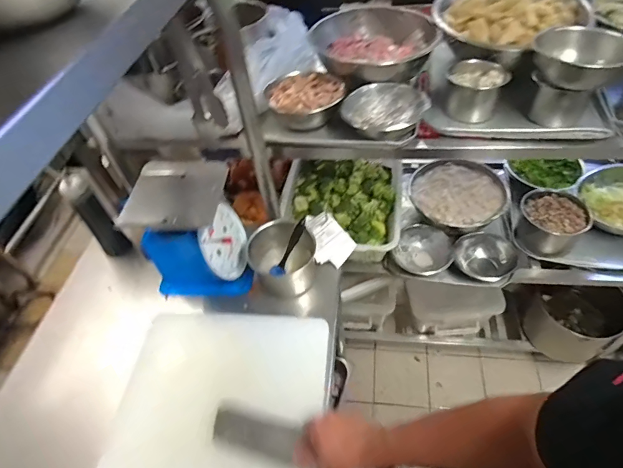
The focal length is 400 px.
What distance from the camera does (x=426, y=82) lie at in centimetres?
88.5

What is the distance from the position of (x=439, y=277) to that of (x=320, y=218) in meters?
0.42

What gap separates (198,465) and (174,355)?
0.587ft

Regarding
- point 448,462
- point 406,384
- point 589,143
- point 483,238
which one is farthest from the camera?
point 406,384

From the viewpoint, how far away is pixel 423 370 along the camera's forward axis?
57.82 inches

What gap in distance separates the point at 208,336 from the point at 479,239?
28.72 inches

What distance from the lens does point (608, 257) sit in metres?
1.04

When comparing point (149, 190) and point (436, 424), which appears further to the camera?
point (149, 190)

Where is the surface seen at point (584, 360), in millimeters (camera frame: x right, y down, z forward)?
(899, 418, 1278)

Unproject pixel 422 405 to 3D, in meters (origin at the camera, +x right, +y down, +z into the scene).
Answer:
(0.390, 0.599, 1.387)

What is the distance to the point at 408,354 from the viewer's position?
4.968 ft

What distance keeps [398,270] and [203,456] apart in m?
0.63

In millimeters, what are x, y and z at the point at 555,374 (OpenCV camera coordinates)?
(828, 477, 1320)

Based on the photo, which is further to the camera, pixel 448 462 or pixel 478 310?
pixel 478 310

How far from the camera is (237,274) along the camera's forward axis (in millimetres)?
832

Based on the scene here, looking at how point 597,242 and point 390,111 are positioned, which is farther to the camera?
point 597,242

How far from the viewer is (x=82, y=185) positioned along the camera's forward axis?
31.18 inches

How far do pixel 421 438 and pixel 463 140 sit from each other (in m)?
0.54

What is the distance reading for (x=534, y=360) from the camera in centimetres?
136.3

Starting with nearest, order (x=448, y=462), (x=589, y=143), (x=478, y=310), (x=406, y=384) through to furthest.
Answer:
(x=448, y=462)
(x=589, y=143)
(x=478, y=310)
(x=406, y=384)

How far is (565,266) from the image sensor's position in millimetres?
1059

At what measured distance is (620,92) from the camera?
71.2 centimetres

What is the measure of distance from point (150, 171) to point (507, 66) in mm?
753
